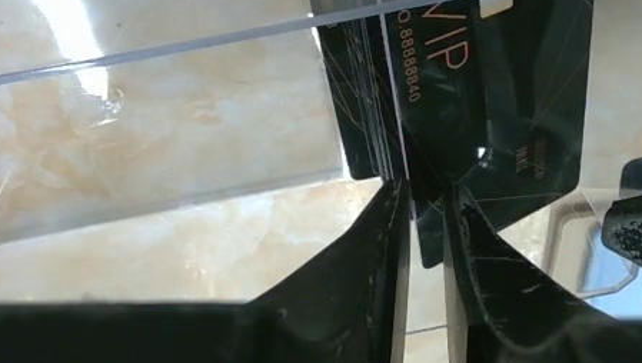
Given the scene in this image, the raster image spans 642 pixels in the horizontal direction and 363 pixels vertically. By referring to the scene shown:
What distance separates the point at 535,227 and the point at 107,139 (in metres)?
0.150

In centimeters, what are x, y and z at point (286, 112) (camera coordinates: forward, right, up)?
(18.7, -1.0, 2.1)

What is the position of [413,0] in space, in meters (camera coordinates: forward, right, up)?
(0.120, 0.019, 0.036)

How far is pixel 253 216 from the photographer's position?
216mm

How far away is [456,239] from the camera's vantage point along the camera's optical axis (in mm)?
108

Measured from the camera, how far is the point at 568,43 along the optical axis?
0.432ft

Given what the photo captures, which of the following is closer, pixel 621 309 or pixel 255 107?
pixel 255 107

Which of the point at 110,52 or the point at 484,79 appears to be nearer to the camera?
the point at 484,79

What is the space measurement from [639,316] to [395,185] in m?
0.201

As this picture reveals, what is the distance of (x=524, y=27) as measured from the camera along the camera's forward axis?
0.127 meters

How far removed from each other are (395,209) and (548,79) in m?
0.050

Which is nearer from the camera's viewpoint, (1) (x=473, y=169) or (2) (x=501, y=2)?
(2) (x=501, y=2)

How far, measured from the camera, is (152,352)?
0.035 m

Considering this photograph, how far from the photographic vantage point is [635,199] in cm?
12.9

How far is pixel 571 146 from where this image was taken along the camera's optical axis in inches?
5.90

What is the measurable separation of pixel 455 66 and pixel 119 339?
0.108 meters

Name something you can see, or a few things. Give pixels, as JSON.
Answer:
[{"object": "clear box", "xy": [93, 79]}]

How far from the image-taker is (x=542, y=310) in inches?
2.90
